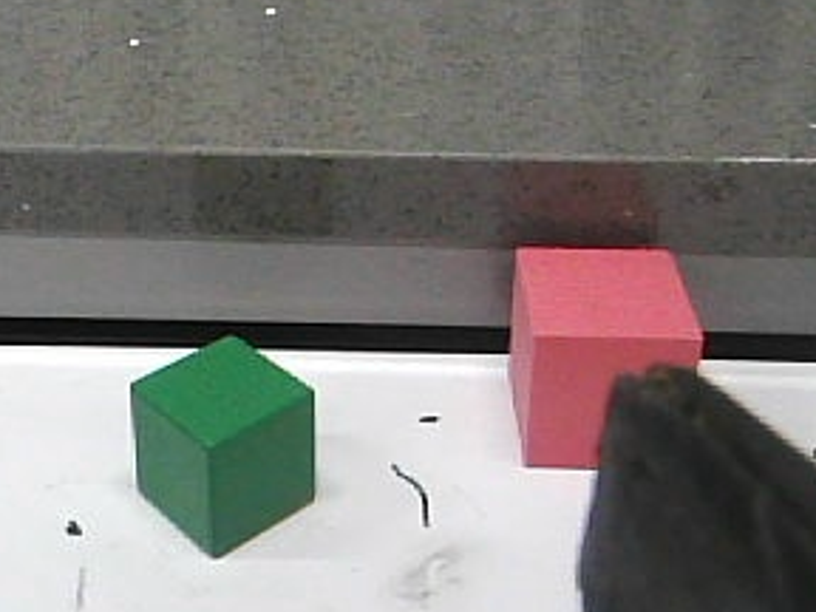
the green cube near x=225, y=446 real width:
73 millimetres
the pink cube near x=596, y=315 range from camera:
508 millimetres
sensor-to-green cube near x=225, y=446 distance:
468 millimetres
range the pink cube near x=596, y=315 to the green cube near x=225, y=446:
146 millimetres
